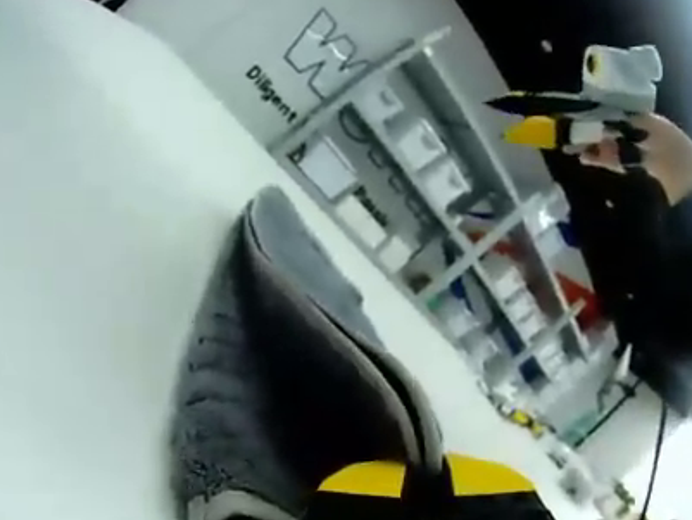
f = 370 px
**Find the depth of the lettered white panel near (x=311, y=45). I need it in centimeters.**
253.5

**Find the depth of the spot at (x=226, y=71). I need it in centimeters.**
246.2

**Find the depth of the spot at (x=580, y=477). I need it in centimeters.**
79.8

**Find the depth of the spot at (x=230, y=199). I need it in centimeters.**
37.9

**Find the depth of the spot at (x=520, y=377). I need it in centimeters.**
406.7

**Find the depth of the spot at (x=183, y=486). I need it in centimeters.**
8.9

